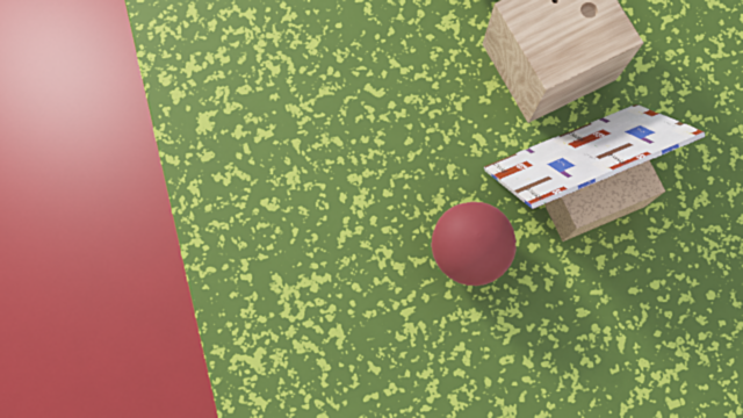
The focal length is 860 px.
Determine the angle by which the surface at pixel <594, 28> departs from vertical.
Approx. 90°.

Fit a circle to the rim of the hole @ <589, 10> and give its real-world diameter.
Approx. 0.6 in.

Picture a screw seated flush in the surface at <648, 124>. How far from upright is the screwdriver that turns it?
Approx. 55°.

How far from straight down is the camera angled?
Approx. 14°.

